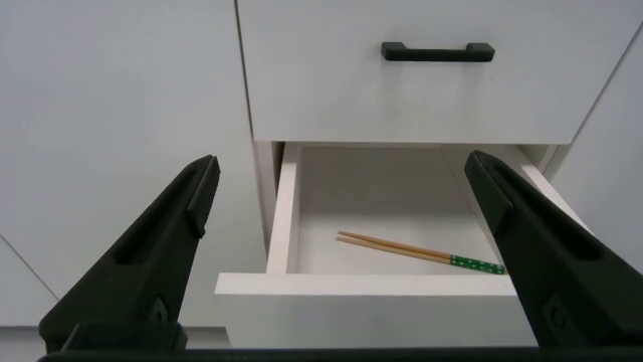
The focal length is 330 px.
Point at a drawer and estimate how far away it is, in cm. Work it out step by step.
Position in the image: (332, 95)
Opposite edges: (246, 71), (611, 71)
Span in pixels = 611 - 246 = 365 px
Real span ≈ 36.2 cm
Distance from the camera = focal length · real span / span in pixels = 330 · 36.2 / 365 = 32.7 cm
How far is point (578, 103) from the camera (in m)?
0.345
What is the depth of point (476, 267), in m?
0.425
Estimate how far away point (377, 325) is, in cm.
26.0
